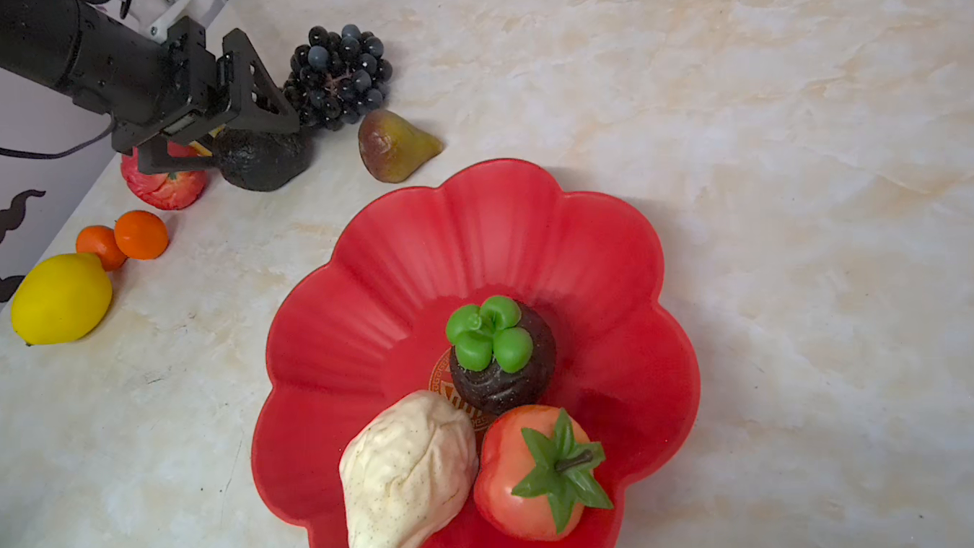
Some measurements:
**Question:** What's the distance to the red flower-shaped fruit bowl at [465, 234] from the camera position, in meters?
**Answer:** I'd say 0.338 meters.

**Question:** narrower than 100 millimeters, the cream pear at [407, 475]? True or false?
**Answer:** True

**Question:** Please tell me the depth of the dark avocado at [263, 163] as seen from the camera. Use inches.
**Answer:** About 17.5 inches.

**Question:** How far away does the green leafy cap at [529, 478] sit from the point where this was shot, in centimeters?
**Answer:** I'd estimate 20.9 centimeters.

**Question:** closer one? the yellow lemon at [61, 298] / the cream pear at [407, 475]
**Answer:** I'd say the cream pear.

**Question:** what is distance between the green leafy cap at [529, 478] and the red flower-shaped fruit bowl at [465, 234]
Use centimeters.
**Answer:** Just about 18.0 centimeters.

